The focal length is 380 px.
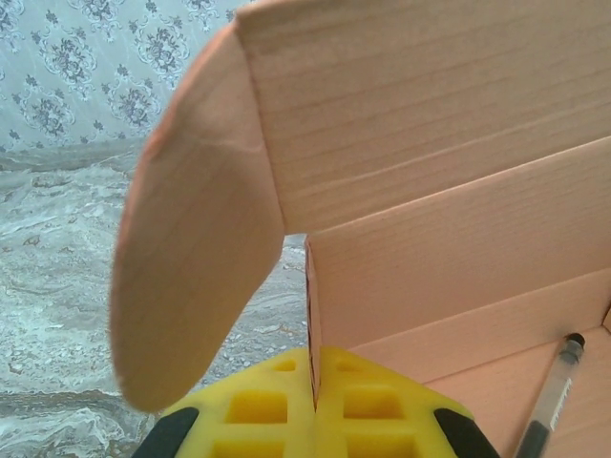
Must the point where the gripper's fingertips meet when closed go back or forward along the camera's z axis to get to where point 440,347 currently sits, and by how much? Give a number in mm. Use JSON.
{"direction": "forward", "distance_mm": 52}

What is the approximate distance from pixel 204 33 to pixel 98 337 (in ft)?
1.25

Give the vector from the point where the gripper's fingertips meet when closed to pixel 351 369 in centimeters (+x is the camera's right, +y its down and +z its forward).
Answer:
(0.7, -0.6, -1.6)

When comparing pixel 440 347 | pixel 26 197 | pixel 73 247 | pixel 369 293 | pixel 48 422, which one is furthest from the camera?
pixel 26 197

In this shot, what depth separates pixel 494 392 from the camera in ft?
0.54

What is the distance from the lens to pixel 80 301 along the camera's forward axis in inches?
9.87

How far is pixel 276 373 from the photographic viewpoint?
7.6 cm

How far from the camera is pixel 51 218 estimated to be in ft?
1.13

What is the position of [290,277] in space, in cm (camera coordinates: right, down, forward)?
(-1.3, 3.2, 25.2)

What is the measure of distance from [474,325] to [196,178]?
0.413 ft

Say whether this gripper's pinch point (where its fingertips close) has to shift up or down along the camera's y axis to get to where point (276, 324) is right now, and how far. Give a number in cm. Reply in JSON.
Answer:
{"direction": "down", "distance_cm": 2.1}

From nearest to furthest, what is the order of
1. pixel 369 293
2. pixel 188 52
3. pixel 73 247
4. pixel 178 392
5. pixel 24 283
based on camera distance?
pixel 178 392
pixel 369 293
pixel 24 283
pixel 73 247
pixel 188 52

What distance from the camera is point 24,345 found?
0.22m

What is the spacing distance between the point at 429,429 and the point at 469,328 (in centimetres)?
9.3

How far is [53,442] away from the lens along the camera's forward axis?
174 mm

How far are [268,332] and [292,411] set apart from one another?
0.16 metres

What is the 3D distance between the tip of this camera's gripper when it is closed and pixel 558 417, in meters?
0.13

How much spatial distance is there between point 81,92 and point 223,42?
0.54 m

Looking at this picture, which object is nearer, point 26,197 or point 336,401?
point 336,401

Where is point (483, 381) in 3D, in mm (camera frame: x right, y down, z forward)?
(78, 69, 168)

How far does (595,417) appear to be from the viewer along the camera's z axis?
0.15m

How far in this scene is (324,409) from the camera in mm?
63

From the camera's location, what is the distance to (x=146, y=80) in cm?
47.8

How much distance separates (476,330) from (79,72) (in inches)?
21.11

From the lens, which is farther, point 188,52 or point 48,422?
point 188,52

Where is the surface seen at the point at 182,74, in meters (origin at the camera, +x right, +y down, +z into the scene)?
(-0.163, -0.198, 0.477)

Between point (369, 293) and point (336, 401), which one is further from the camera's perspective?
point (369, 293)
